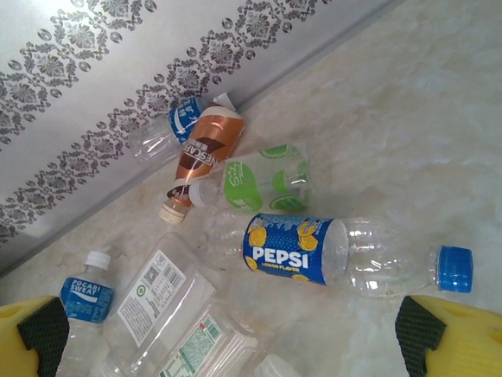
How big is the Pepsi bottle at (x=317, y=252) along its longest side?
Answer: Roughly 9.3in
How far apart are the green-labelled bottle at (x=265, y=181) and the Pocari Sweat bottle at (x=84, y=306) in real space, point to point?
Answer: Roughly 11.1in
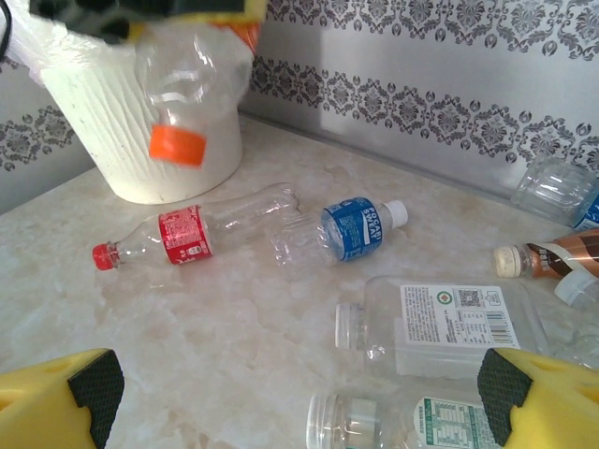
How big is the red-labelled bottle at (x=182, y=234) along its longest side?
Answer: Roughly 9.3in
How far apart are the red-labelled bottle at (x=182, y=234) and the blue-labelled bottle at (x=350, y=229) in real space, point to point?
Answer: Roughly 7.2in
